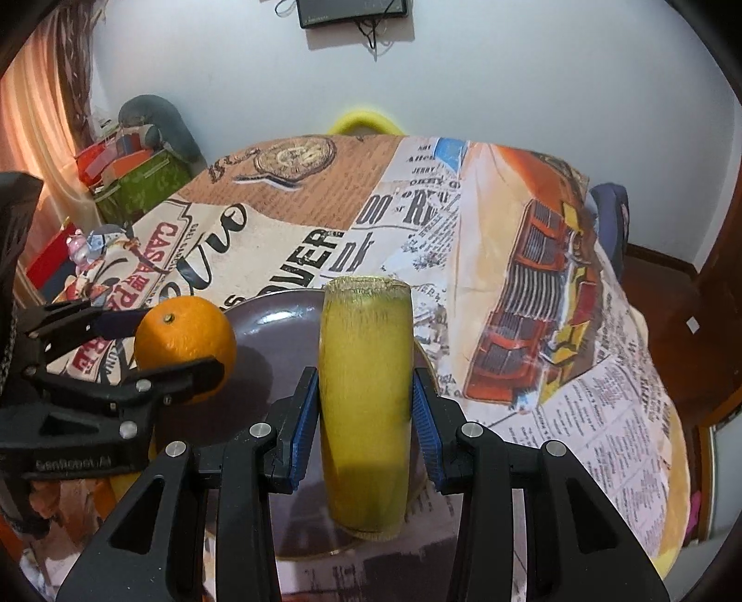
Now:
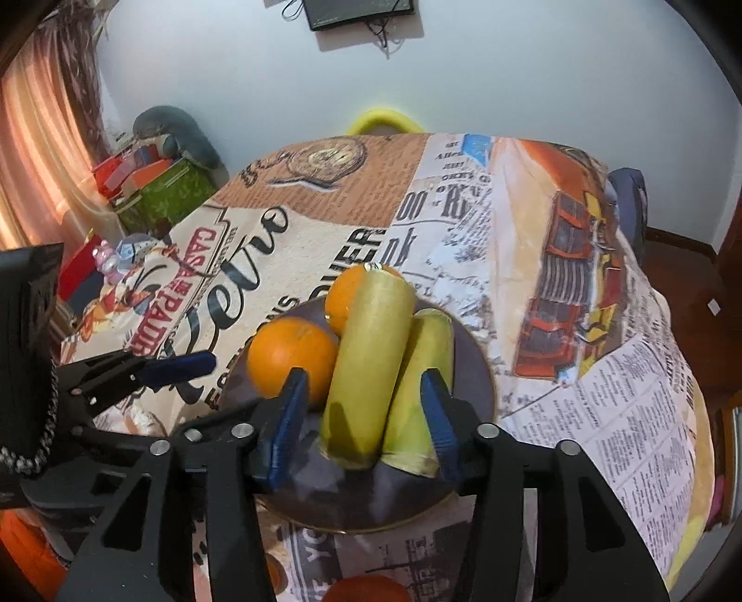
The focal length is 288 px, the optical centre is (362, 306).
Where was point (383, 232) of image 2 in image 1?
[340, 234]
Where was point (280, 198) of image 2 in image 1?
[242, 195]
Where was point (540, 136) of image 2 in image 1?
[521, 144]
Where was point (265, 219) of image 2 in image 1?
[224, 216]
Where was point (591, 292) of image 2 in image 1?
[562, 308]
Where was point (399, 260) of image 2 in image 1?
[353, 265]
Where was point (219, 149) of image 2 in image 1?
[200, 143]
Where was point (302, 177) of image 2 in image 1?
[267, 175]
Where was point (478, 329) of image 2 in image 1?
[429, 342]
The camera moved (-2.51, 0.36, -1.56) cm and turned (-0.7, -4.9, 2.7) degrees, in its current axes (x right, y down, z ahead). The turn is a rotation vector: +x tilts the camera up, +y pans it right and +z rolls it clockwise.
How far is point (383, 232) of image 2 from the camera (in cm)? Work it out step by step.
In image 1: (340, 234)
Lens distortion: small
Without the rotation = (340, 234) rotated by (0.7, 4.9, -2.7) degrees = (361, 231)
Parallax in x = 361 − 383 = -22 px
Pixels from centre = 361 − 362 = -1 px
Depth = (focal length × move right − pixels from centre × move ahead) ÷ parallax = (288 × (-2.51) − (-1) × (-1.56)) ÷ (-22) = (-722.88 − 1.56) ÷ (-22) = -724.44 ÷ (-22) = 32.9 cm
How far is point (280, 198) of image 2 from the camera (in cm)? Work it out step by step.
In image 1: (242, 195)
Lens distortion: too large to triangulate
Depth by eye ≈ 37.9 cm
